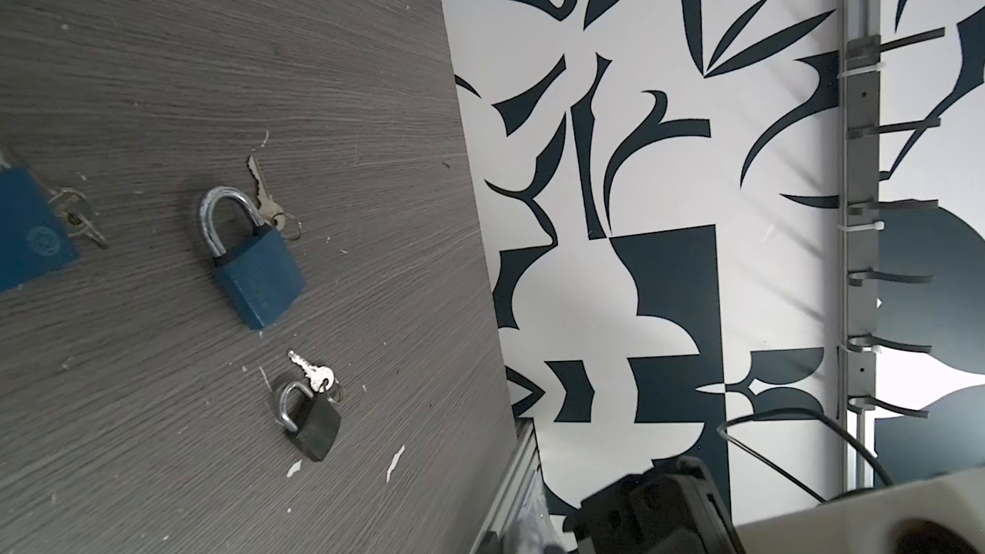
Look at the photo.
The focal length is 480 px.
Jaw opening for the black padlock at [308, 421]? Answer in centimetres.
Somewhere near 4.5 cm.

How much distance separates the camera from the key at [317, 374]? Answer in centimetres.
Somewhere near 31.4 cm.

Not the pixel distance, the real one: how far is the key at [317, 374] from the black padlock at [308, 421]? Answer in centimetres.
Just about 3.2 cm.

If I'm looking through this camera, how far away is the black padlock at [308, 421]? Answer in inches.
The depth is 11.6 in.

